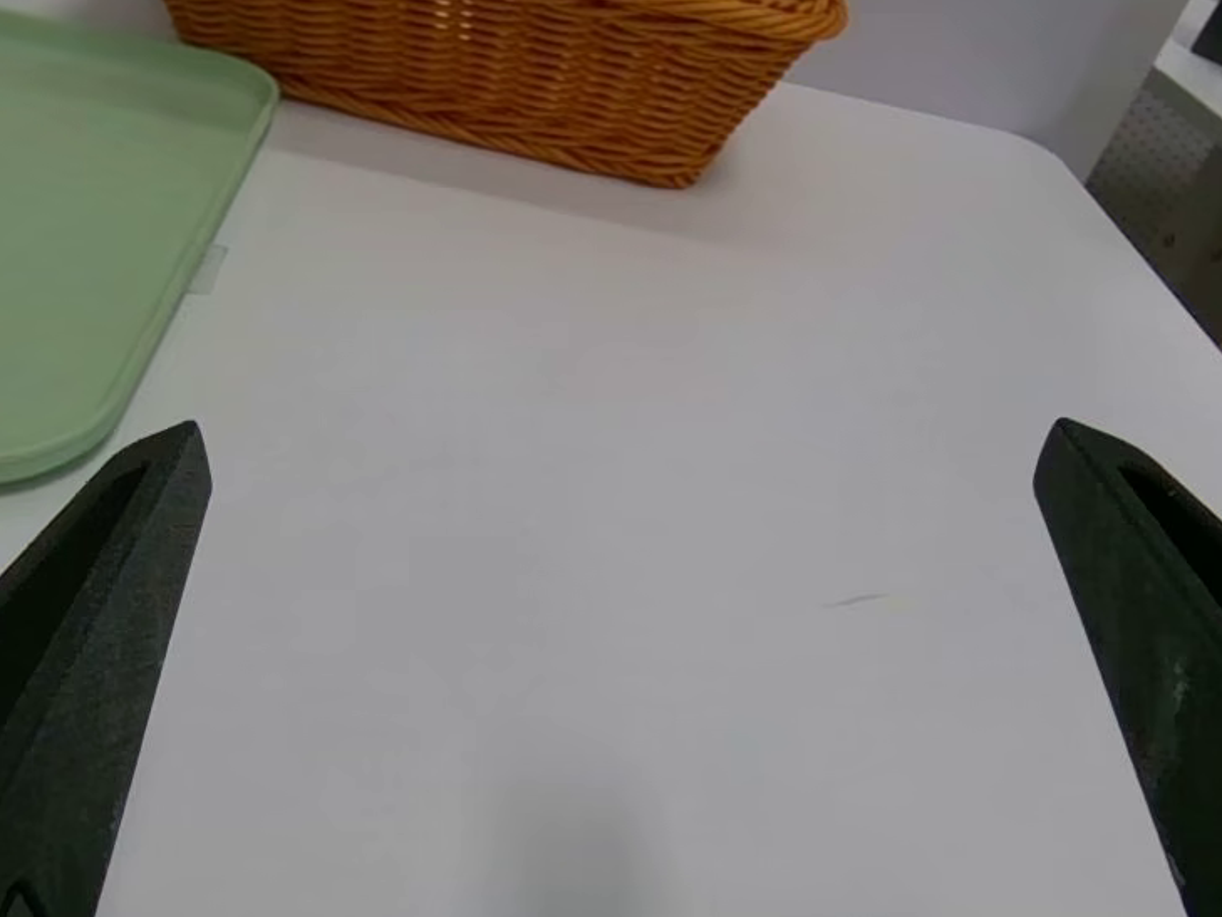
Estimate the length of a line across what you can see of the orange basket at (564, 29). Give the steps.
Real span ≈ 25.0 cm
Opposite edges: (185, 40), (817, 40)
Span in pixels = 817 − 185 = 632 px
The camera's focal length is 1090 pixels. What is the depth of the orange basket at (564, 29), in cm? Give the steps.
Depth = focal length × real span / span in pixels = 1090 × 25.0 / 632 = 43.1 cm
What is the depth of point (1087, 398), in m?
0.399
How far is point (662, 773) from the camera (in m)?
0.235
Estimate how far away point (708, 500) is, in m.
0.308
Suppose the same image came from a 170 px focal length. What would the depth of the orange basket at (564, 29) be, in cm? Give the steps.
Depth = focal length × real span / span in pixels = 170 × 25.0 / 632 = 6.7 cm
